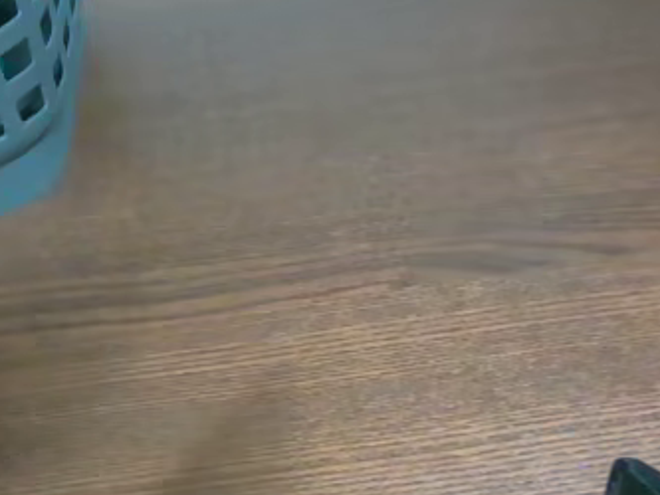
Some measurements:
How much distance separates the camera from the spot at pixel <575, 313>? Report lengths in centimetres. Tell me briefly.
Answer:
Maybe 26.5 cm.
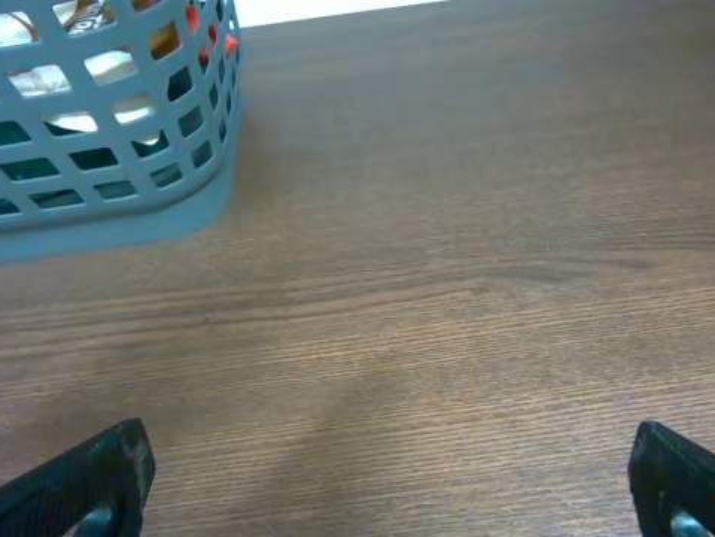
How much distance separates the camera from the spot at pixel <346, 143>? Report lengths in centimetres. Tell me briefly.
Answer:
Maybe 38.0 cm.
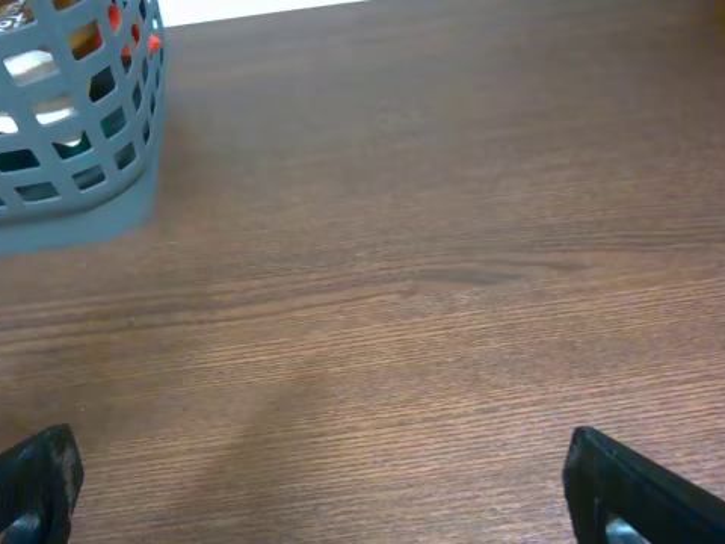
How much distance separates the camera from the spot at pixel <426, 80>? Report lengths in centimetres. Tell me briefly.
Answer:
Maybe 43.1 cm.
